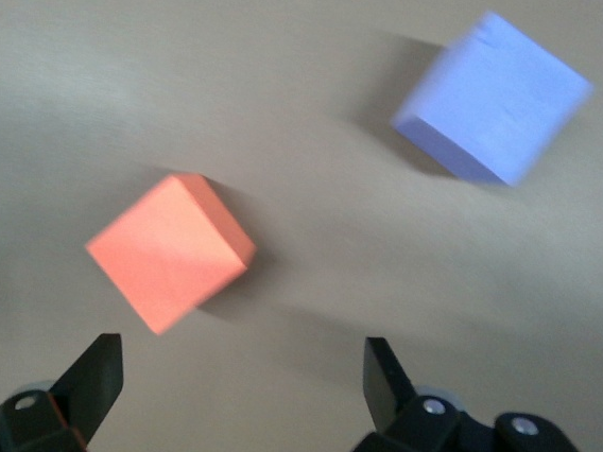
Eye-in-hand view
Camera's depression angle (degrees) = 82°
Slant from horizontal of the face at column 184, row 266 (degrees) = 1°
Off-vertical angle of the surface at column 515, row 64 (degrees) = 83°
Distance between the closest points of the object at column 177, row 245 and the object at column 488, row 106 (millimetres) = 108 millimetres
